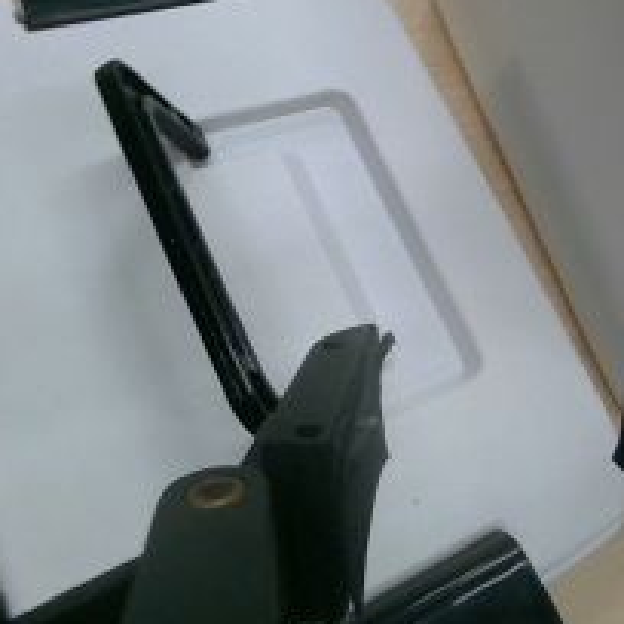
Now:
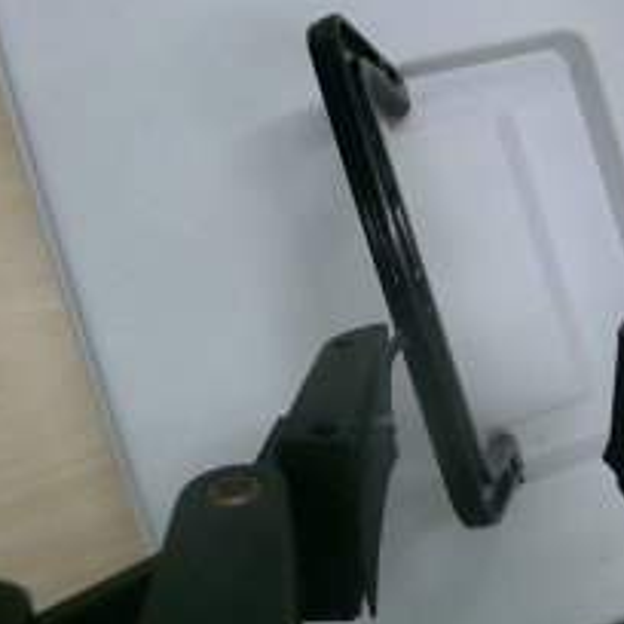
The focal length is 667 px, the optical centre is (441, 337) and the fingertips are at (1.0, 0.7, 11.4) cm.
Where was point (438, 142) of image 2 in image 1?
[233, 174]
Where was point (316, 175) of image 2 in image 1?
[125, 208]
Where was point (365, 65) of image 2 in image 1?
[148, 100]
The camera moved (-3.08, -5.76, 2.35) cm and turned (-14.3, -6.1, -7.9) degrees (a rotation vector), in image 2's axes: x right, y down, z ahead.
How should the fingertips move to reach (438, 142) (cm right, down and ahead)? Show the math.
In image 1: (233, 174)
Lens distortion: small
Without the rotation = (233, 174) rotated by (14.3, 6.1, 7.9) degrees = (330, -36)
Parallax in y = -36 - 142 = -178 px
Pixels from centre = -36 - 337 = -373 px
Depth = (focal length * move down - pixels from centre * move ahead) / parallax = (667 * (-5.76) - (-373) * 2.35) / (-178) = (-3841.92 - (-876.55)) / (-178) = -2965.37 / (-178) = 16.7 cm
Right of the camera = (x - centre x) * depth / focal length = (438 - 441) * 16.7 / 667 = -0.1 cm
Down from the camera = (y - centre y) * depth / focal length = (142 - 337) * 16.7 / 667 = -4.9 cm
From the fingertips = (right, down, depth) - fingertips = (-0.1, -4.9, 16.7) - (1.0, 0.7, 11.4) = (-1.1, -5.6, 5.3) cm
Between the fingers? no
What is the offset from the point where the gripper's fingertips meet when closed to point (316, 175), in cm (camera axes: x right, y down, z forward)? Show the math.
In image 1: (125, 208)
Lens distortion: small
Without the rotation = (125, 208) rotated by (14.3, 6.1, 7.9) degrees = (217, -8)
Parallax in y = -8 - 175 = -183 px
Pixels from centre = -8 - 337 = -345 px
Depth = (focal length * move down - pixels from centre * move ahead) / parallax = (667 * (-5.76) - (-345) * 2.35) / (-183) = (-3841.92 - (-810.75)) / (-183) = -3031.17 / (-183) = 16.6 cm
Right of the camera = (x - centre x) * depth / focal length = (316 - 441) * 16.6 / 667 = -3.1 cm
Down from the camera = (y - centre y) * depth / focal length = (175 - 337) * 16.6 / 667 = -4.0 cm
From the fingertips = (right, down, depth) - fingertips = (-3.1, -4.0, 16.6) - (1.0, 0.7, 11.4) = (-4.1, -4.7, 5.2) cm
Between the fingers? no
